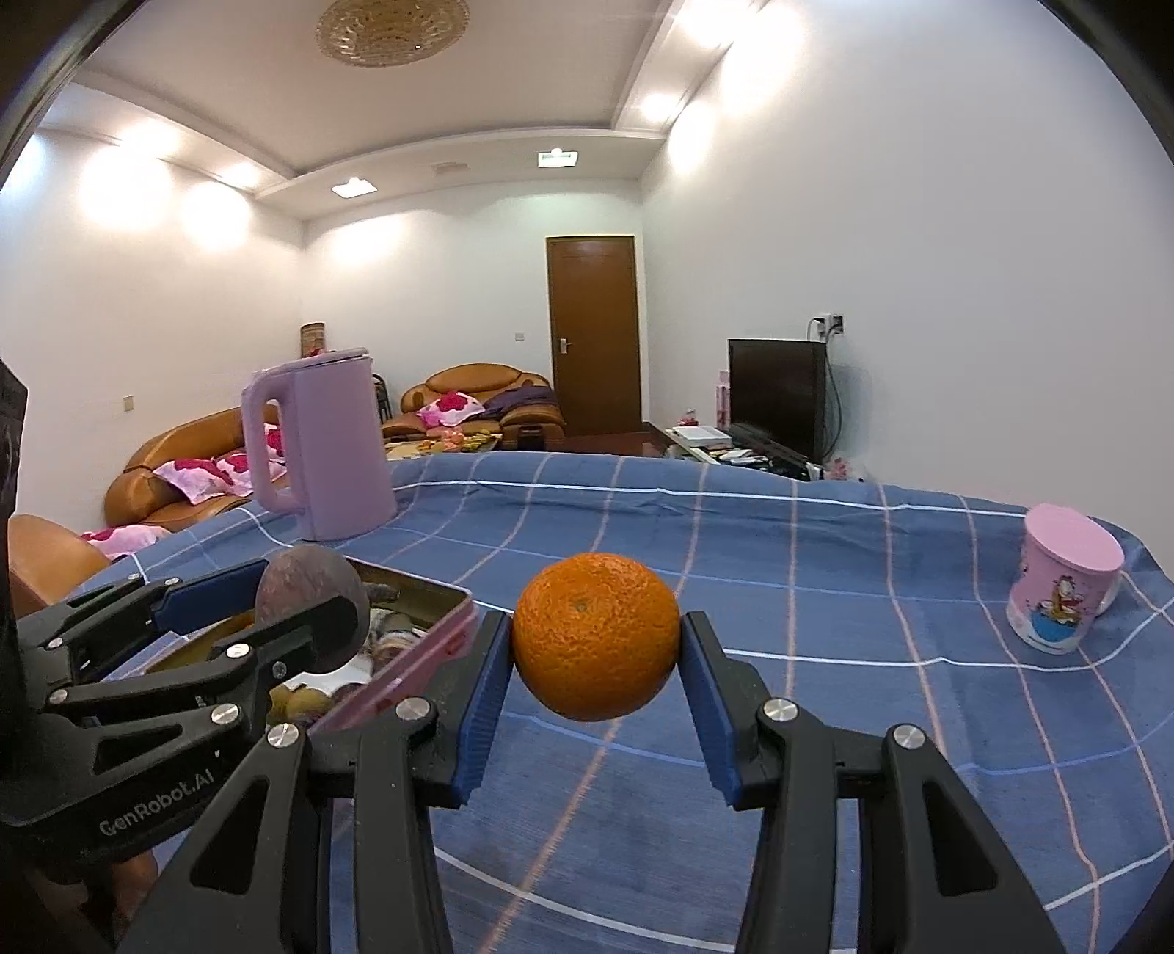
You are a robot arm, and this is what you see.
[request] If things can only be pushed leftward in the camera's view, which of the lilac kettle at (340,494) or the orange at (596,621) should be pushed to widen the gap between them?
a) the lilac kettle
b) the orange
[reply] a)
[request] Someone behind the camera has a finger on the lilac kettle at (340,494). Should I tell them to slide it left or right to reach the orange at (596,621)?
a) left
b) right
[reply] b)
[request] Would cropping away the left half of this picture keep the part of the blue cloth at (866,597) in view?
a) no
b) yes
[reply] b)
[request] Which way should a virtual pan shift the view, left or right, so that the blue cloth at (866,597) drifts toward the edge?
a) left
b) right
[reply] a)
